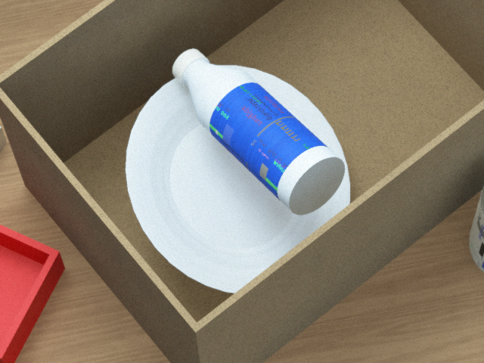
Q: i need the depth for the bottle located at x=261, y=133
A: The camera is 1.46m from the bottle located at x=261, y=133.
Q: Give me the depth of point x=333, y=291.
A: Its depth is about 1.53m.
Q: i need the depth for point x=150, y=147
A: It's about 1.53m away.
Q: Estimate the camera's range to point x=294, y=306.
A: Somewhere near 1.49m.
